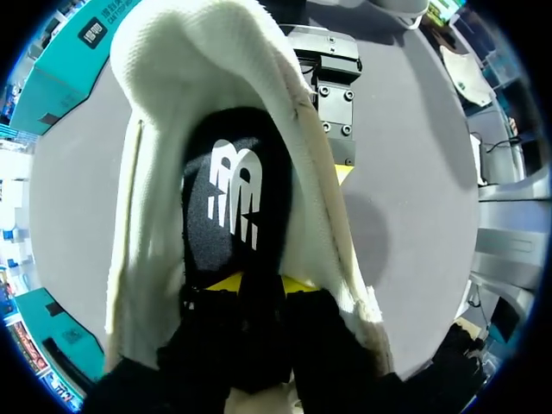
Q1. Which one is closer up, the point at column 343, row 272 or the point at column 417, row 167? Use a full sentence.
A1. Of the point at column 343, row 272 and the point at column 417, row 167, the lower depth value goes to the point at column 343, row 272.

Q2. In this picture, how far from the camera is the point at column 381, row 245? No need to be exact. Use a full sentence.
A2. The estimated depth of the point at column 381, row 245 from the camera is 14 cm.

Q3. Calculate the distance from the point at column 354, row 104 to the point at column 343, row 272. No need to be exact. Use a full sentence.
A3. The estimated distance from the point at column 343, row 272 to the point at column 354, row 104 is 15 cm.

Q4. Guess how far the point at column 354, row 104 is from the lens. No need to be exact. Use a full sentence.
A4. From the lens, the point at column 354, row 104 is about 14 cm away.

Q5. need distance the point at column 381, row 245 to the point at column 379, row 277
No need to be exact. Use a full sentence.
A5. A straight line from the point at column 381, row 245 to the point at column 379, row 277 would be 3 cm long.

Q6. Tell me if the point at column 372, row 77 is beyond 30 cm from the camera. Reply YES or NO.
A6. NO

